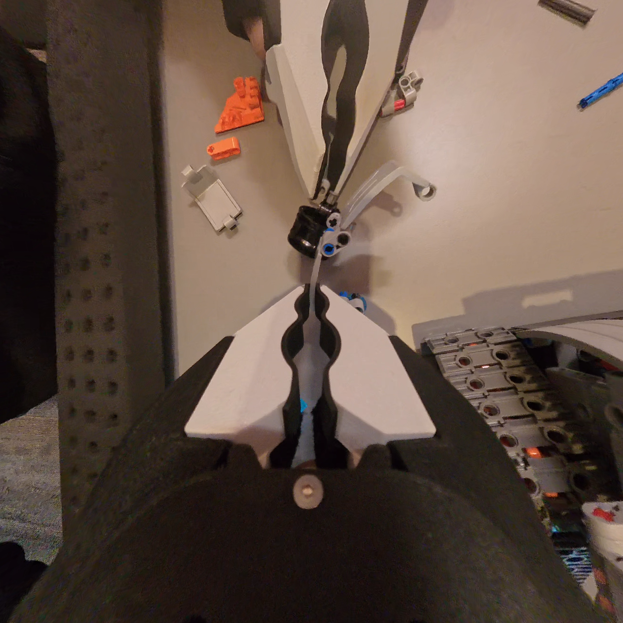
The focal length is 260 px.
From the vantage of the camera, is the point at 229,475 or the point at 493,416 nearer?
the point at 229,475

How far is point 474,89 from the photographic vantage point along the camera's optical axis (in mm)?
164

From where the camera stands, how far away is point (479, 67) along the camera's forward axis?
6.45 inches

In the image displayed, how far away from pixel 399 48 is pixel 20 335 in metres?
0.292

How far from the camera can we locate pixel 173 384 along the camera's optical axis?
7.5 cm

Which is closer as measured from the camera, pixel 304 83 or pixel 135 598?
pixel 135 598

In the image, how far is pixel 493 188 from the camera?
16.2 cm

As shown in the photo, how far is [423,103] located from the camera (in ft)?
0.557

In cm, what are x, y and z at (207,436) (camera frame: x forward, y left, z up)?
(6.3, 2.5, -3.0)

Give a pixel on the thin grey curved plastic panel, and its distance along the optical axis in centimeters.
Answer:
(315, 275), 14.0 centimeters

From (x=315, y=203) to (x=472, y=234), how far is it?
0.337 feet

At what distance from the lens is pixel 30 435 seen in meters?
1.152

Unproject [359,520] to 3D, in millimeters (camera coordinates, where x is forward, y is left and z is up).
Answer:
(46, -8, -37)

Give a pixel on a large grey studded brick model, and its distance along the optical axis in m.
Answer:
[498,396], 0.109 m

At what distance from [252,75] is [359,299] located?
0.181 metres

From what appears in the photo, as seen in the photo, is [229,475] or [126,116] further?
[126,116]

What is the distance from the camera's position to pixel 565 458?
91 millimetres

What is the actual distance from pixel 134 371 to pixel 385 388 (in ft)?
0.590

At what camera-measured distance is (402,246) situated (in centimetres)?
17.1
